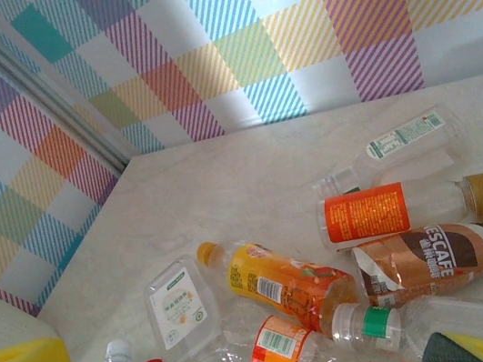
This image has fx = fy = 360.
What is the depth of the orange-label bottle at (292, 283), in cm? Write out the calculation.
Physical size: about 5.2 cm
Edges: (283, 312), (300, 261)
Size in pixels = sqrt((300 - 283)^2 + (312 - 261)^2) = 54 px
Depth = focal length * physical size / size in pixels = 360 * 5.2 / 54 = 34.7 cm
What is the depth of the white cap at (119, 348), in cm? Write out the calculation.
Physical size: about 2.9 cm
Edges: (107, 348), (130, 348)
Size in pixels = 130 - 107 = 23 px
Depth = focal length * physical size / size in pixels = 360 * 2.9 / 23 = 45.4 cm
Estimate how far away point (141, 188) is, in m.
0.745
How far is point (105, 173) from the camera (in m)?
0.879
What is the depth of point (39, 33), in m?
0.629
